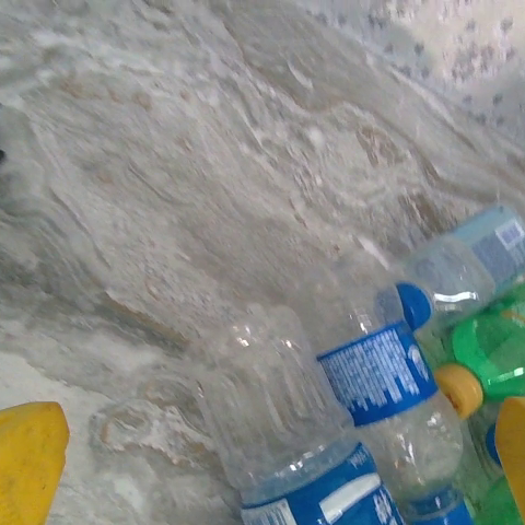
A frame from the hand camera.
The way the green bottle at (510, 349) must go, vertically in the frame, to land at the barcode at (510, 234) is up.
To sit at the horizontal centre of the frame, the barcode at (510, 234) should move left.
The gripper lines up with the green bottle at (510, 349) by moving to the right.
